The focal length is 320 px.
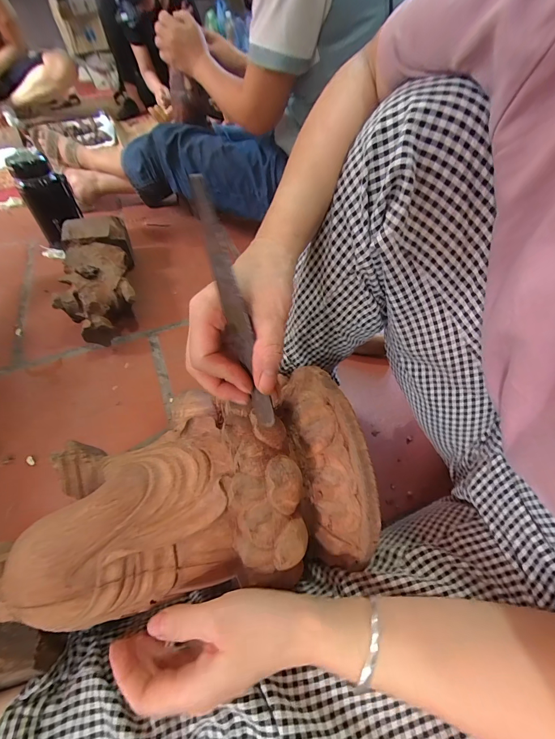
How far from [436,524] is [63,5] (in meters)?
2.287

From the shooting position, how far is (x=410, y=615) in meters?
0.241

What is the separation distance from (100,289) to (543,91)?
665mm

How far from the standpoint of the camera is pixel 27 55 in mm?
1206

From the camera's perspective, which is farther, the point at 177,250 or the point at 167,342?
the point at 177,250

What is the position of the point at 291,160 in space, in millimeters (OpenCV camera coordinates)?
(13, -181, 276)

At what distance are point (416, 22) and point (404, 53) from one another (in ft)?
0.053

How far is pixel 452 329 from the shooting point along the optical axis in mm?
288

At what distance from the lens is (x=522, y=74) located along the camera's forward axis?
0.169m

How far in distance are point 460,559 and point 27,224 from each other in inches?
47.12

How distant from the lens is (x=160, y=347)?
641 mm

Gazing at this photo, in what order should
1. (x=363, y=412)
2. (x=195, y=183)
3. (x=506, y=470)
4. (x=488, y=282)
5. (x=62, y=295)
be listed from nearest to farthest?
(x=488, y=282) < (x=506, y=470) < (x=363, y=412) < (x=62, y=295) < (x=195, y=183)

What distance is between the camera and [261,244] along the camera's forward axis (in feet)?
0.808

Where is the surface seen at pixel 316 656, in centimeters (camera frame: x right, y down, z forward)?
(2.6, 19.5, 21.6)

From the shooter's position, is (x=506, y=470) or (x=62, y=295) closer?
(x=506, y=470)

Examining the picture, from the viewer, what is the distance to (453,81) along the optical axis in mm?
214

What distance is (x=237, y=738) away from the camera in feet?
0.757

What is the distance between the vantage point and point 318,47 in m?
0.545

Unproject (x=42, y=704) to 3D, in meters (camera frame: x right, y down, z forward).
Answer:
(-0.192, 0.274, 0.260)

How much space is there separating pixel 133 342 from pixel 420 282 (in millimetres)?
562

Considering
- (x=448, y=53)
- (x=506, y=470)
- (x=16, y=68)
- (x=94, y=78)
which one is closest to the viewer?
(x=448, y=53)

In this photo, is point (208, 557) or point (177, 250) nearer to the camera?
point (208, 557)

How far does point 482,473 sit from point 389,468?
0.166 m
